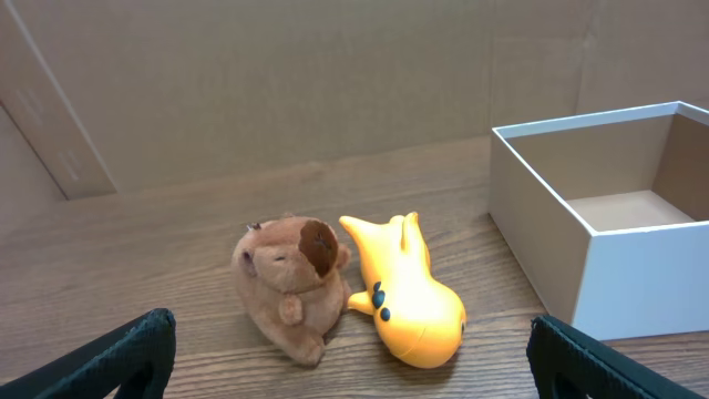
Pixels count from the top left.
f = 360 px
As the wrist camera sees it, which direction, left or right, takes the gripper away from contact with the brown plush animal? Answer: right
Starting above the yellow toy, does the gripper need to move right in the image to reach the brown plush animal? Answer: no
